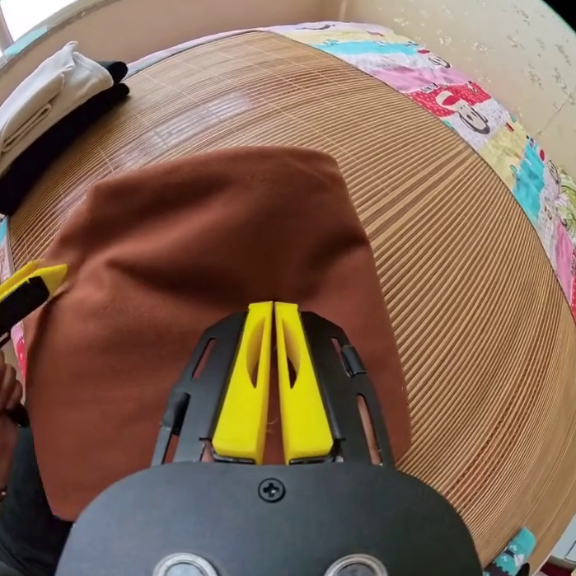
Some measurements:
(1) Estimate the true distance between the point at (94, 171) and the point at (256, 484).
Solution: About 15.6 in, straight-line.
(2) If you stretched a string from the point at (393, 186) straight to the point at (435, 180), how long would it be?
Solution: My estimate is 3.7 in.
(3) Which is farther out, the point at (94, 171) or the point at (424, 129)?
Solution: The point at (424, 129), I'd say.
